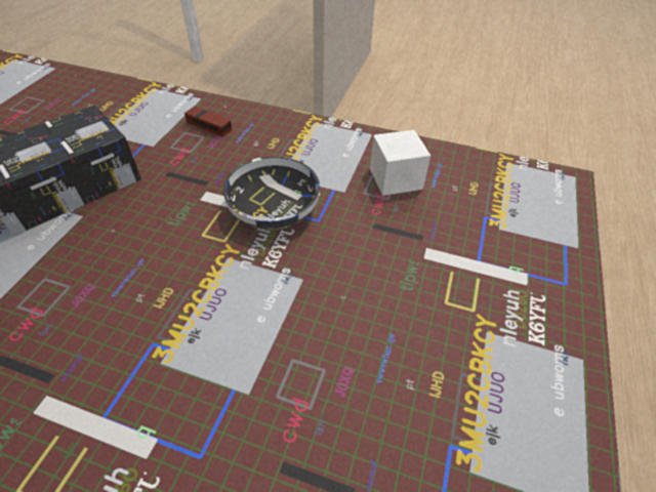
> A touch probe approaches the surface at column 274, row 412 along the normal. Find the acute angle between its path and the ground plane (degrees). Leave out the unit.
90
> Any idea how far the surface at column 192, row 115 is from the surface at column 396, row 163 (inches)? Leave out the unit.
11
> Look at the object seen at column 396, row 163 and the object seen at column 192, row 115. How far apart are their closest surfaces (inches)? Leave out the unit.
7
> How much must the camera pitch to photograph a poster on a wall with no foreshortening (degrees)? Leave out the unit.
49
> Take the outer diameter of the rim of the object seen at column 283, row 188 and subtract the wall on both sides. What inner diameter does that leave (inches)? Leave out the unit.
4
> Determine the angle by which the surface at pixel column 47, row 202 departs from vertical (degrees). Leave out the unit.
0
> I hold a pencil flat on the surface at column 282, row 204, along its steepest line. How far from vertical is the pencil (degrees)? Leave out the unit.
90
